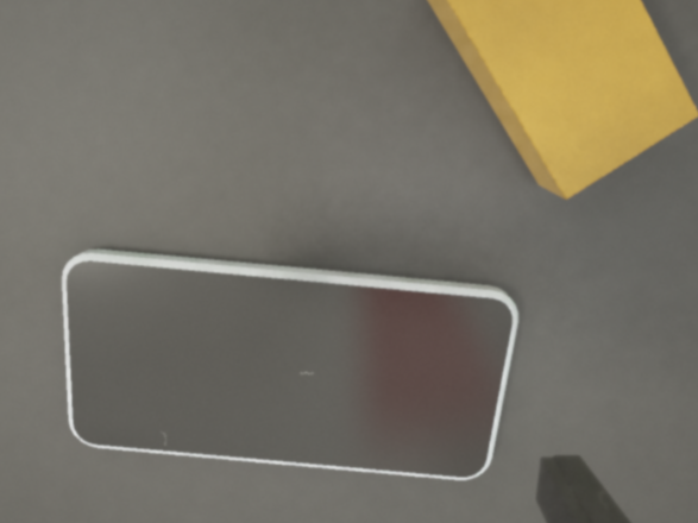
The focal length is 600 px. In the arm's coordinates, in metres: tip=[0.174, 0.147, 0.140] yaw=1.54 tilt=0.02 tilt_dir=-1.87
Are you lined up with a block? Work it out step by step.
Block: pixel (566, 71)
Spot straight below the gripper: (304, 303)
Error right in the image ≈ 0.072 m
Error up in the image ≈ 0.072 m
Image right, in the arm's axes = (cos(yaw), sin(yaw)) = (cos(1.54), sin(1.54)) = (0.031, 1.000)
Image up, in the arm's axes = (-sin(yaw), cos(yaw)) = (-1.000, 0.031)
Move = error right × image right + error up × image up = 0.072 × (0.031, 1.000) + 0.072 × (-1.000, 0.031) = (-0.070, 0.074) m
New position = tip + move = (0.174, 0.147) + (-0.070, 0.074) = (0.104, 0.221) m
Length of the move = √((-0.070)² + 0.074²) = 0.102 m
Lined up (within 0.02 m)? 0.102 ≥ 0.02, so no
